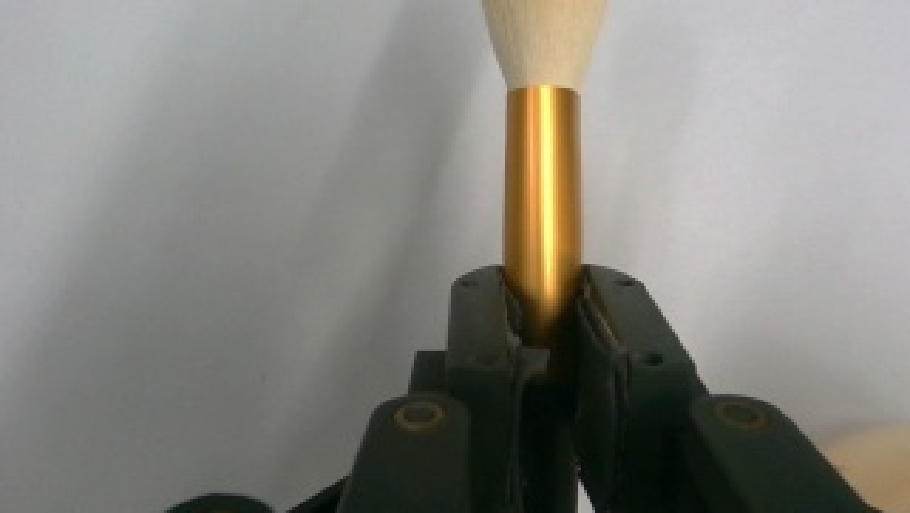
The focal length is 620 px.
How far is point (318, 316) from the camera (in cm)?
15.1
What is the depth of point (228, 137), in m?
0.15
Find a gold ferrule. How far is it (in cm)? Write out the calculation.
Position in the image: (542, 230)
Endpoints: (542, 86), (542, 344)
Span in the image = 344 - 86 = 258 px
True span: about 4.0 cm
Distance = focal length * true span / span in the image = 620 * 4.0 / 258 = 9.6 cm
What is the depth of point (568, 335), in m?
0.10
